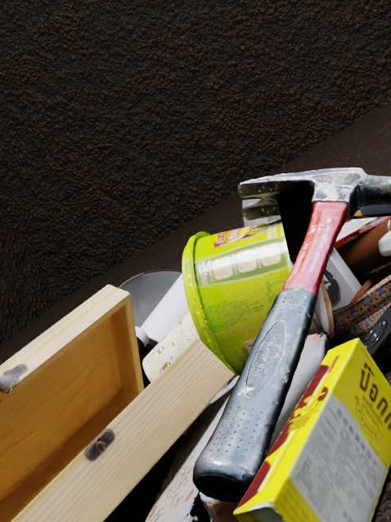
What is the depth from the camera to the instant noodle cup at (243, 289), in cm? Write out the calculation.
Edge pixels: (236, 228), (236, 374)
Physical span parallel to the image plane ~ 13.2 cm
Span in the image = 374 - 228 = 146 px
Focal length ~ 740 px
Depth = focal length * physical span / span in the image = 740 * 13.2 / 146 = 66.9 cm
